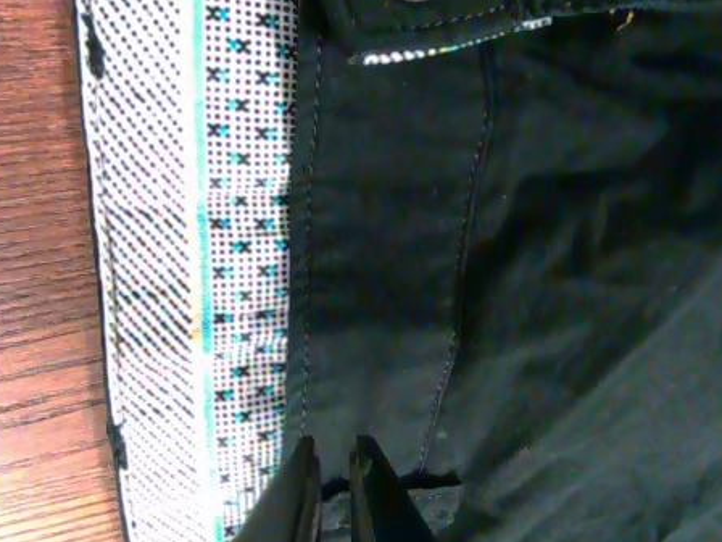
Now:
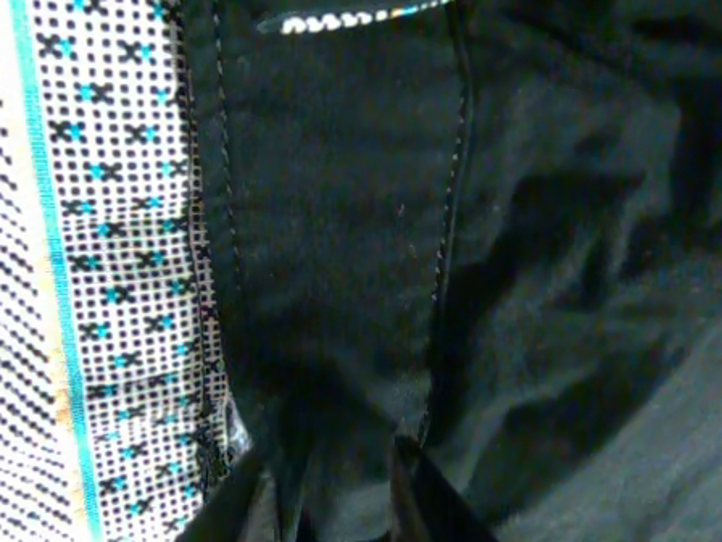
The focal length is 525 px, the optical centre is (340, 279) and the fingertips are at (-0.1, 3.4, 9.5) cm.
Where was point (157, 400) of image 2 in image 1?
[260, 330]
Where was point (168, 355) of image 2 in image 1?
[271, 296]
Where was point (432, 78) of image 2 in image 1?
[465, 97]
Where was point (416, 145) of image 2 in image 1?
[449, 145]
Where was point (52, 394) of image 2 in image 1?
[190, 317]
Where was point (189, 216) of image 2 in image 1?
[291, 194]
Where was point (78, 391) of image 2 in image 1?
[207, 316]
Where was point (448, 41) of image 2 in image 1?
[479, 71]
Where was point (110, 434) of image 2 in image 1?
[225, 353]
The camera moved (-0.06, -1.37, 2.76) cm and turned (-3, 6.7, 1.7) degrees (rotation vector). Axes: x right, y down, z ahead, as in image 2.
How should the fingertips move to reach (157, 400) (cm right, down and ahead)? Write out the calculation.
Same point in image 1: (260, 330)
Lens distortion: small
With the camera's turn undone = (260, 330) rotated by (3, -6.7, -1.7) degrees = (197, 307)
Parallax in y = 307 - 400 = -93 px
Pixels from centre = 307 - 279 = 28 px
Depth = (focal length · move down - pixels from centre · move ahead) / parallax = (525 · (-1.37) - 28 · 2.76) / (-93) = (-719.25 - 77.28) / (-93) = -796.53 / (-93) = 8.6 cm
Right of the camera = (x - centre x) · depth / focal length = (157 - 340) · 8.6 / 525 = -3.0 cm
Down from the camera = (y - centre y) · depth / focal length = (400 - 279) · 8.6 / 525 = 2.0 cm
Offset = (right, down, depth) - fingertips = (-3.0, 2.0, 8.6) - (-0.1, 3.4, 9.5) = (-2.9, -1.4, -0.9) cm
Would the fingertips close on that exact spot? maybe
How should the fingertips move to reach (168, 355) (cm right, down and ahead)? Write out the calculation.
Same point in image 1: (271, 296)
Lens distortion: small
With the camera's turn undone = (271, 296) rotated by (3, -6.7, -1.7) degrees = (207, 272)
Parallax in y = 272 - 355 = -83 px
Pixels from centre = 272 - 279 = -7 px
Depth = (focal length · move down - pixels from centre · move ahead) / parallax = (525 · (-1.37) - (-7) · 2.76) / (-83) = (-719.25 - (-19.32)) / (-83) = -699.93 / (-83) = 8.4 cm
Right of the camera = (x - centre x) · depth / focal length = (168 - 340) · 8.4 / 525 = -2.8 cm
Down from the camera = (y - centre y) · depth / focal length = (355 - 279) · 8.4 / 525 = 1.2 cm
Offset = (right, down, depth) - fingertips = (-2.8, 1.2, 8.4) - (-0.1, 3.4, 9.5) = (-2.7, -2.2, -1.1) cm
Would the fingertips close on that exact spot? no
